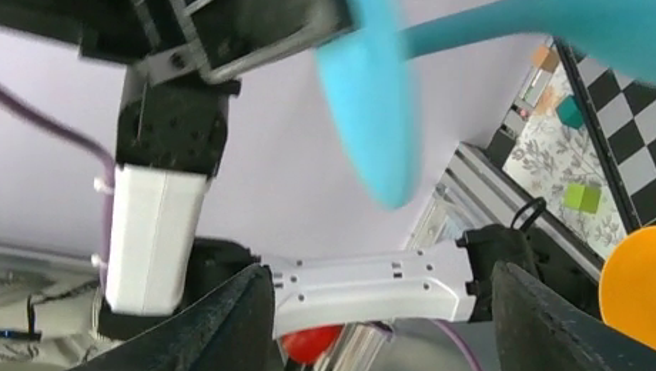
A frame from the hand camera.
what is distance of pixel column 116, row 83 to the camera
Spell it out. twenty-eight inches
What's the range from the camera to pixel column 347, row 102? Spell it out. seven inches
Let me know the depth of pixel column 635, row 206. Spell it out. twenty-two inches
How far is pixel column 77, row 306 from me, looking through this camera? Spell it out. thirty-one inches
Depth estimate for pixel column 42, row 72, please. Spell it out. twenty-seven inches
For this image, determine the depth of pixel column 161, row 191. Spell it out. fifteen inches
